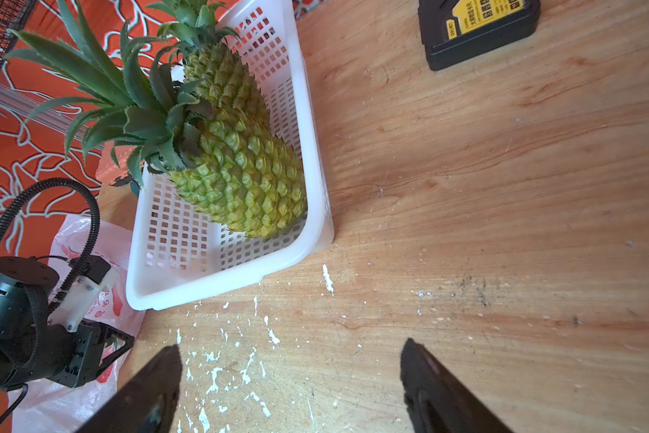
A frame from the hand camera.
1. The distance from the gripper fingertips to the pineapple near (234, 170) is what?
16.5 centimeters
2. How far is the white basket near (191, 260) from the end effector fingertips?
30.9 centimeters
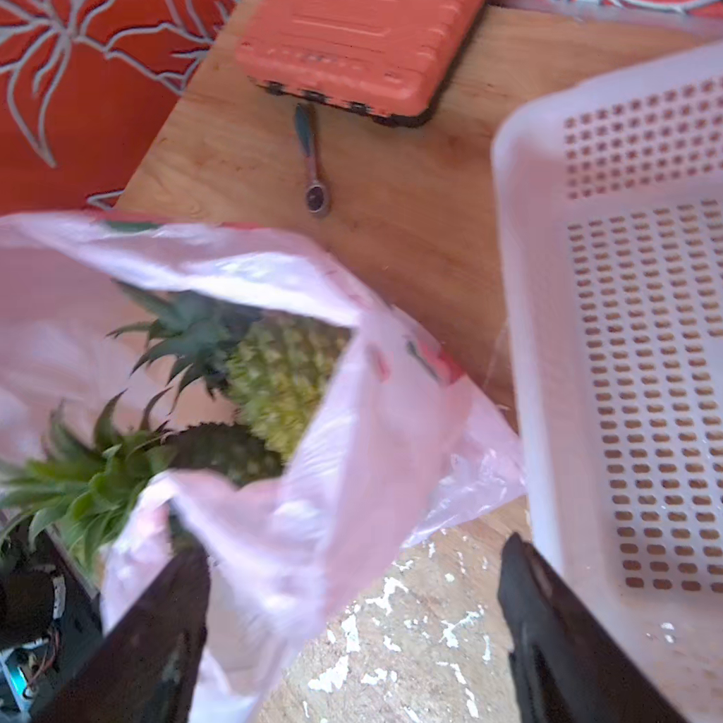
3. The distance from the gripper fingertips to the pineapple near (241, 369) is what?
27.0 centimeters
